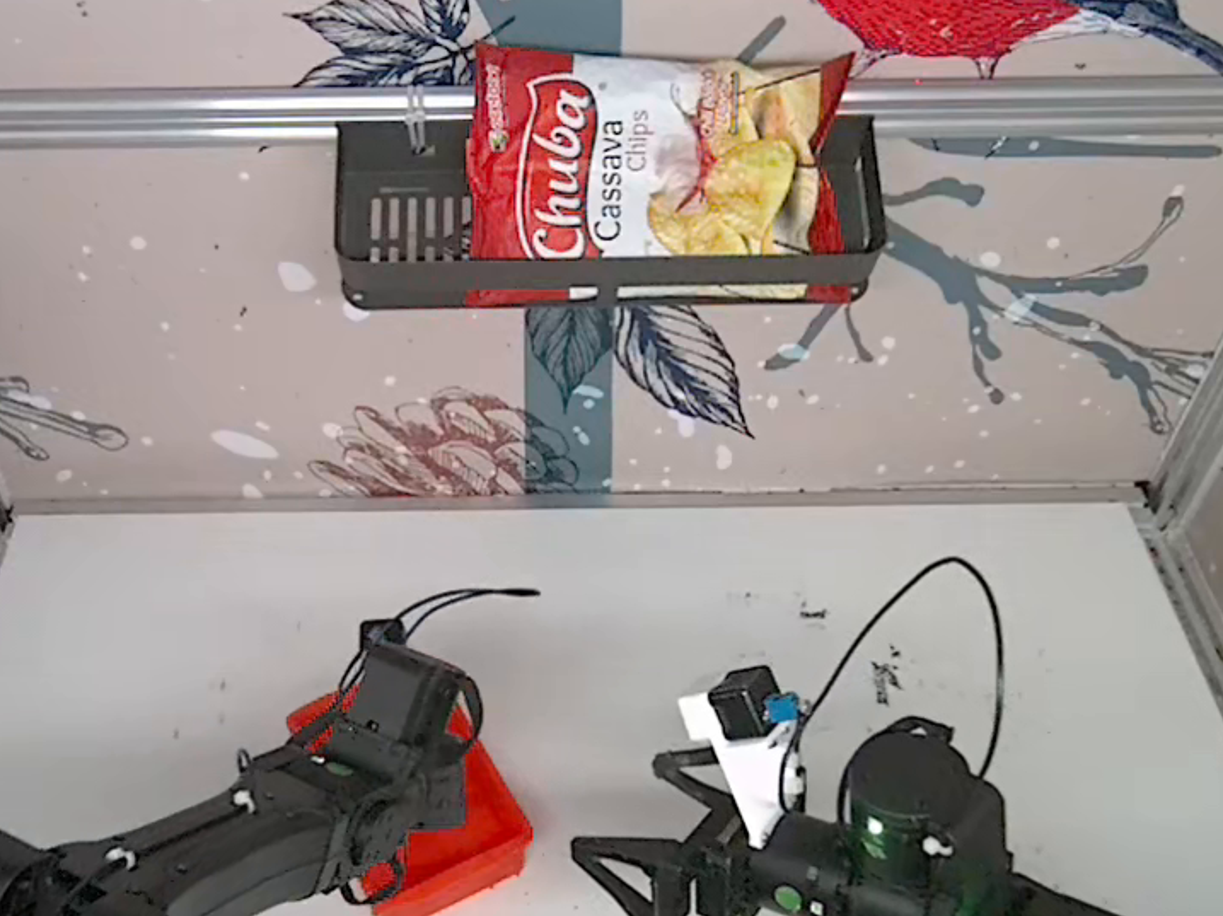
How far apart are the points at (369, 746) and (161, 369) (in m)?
0.571
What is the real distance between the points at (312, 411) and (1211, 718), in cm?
86.0
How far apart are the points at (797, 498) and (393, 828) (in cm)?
70.0
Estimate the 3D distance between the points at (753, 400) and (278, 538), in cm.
48.8
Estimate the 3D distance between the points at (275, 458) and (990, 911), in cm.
84.1
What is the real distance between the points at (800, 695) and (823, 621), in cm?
51.5
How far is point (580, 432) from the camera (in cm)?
122.6
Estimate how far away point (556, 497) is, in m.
1.276
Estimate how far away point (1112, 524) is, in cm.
123.6
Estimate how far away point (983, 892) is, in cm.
60.7
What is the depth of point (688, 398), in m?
1.201
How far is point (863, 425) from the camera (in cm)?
121.5
